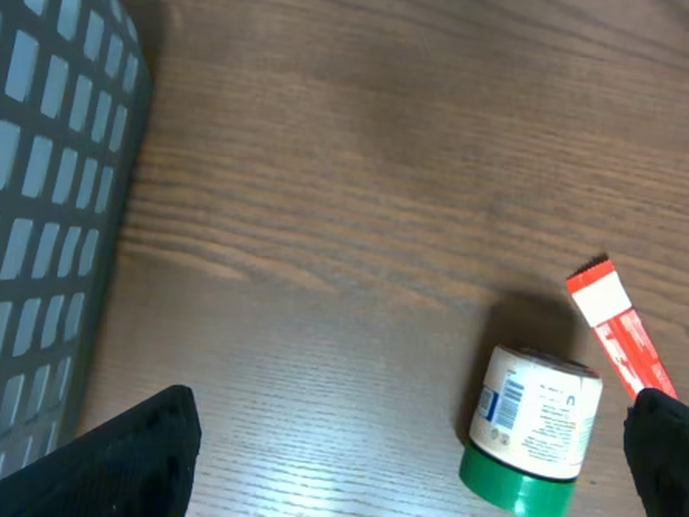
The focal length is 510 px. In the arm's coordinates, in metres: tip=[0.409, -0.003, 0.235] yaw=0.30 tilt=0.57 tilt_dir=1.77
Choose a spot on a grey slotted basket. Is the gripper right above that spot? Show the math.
Grey slotted basket: pixel (30, 75)
Going straight down, the gripper lands at: (381, 327)
Error right in the picture ≈ -0.148 m
Error up in the picture ≈ 0.108 m
Picture right, in the arm's axes = (cos(yaw), sin(yaw)) = (cos(0.30), sin(0.30)) = (0.955, 0.296)
Picture up, in the arm's axes = (-sin(yaw), cos(yaw)) = (-0.296, 0.955)
Move = error right * picture right + error up * picture up = -0.148 * (0.955, 0.296) + 0.108 * (-0.296, 0.955) = (-0.173, 0.059) m
Goal = tip + move = (0.409, -0.003) + (-0.173, 0.059) = (0.236, 0.056) m
Length of the move = sqrt((-0.173)^2 + 0.059^2) = 0.183 m
Lined up (within 0.02 m)? 0.183 >= 0.02, so no
